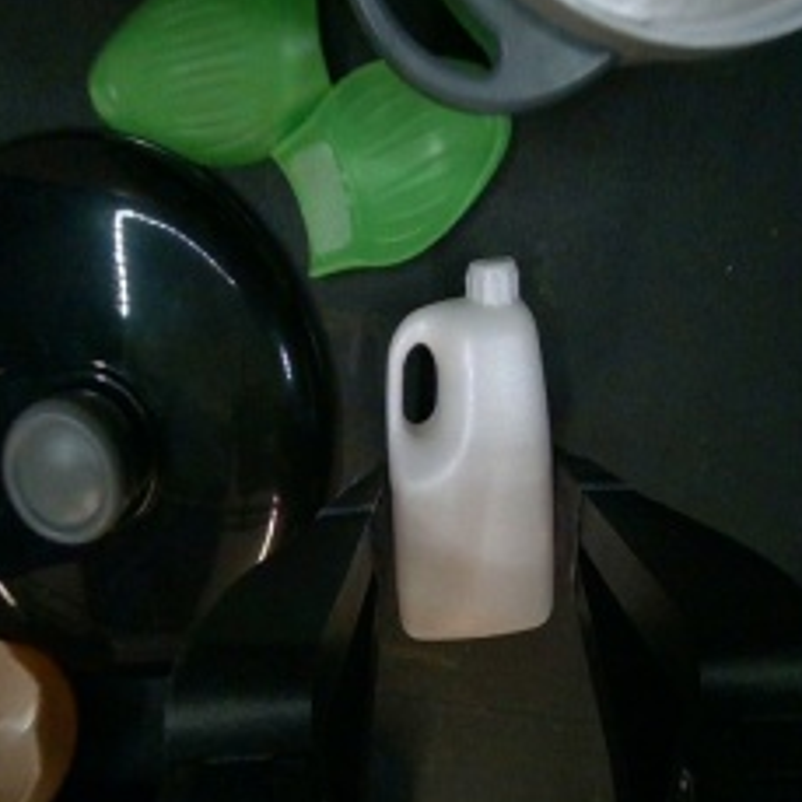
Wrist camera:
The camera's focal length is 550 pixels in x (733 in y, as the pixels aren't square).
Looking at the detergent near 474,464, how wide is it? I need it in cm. 4 centimeters
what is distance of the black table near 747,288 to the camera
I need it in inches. 6 inches
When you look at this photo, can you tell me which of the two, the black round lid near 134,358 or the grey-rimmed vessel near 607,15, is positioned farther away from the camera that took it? the black round lid
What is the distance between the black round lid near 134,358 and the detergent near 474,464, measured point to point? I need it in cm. 9 centimeters
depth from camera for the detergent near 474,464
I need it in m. 0.13 meters
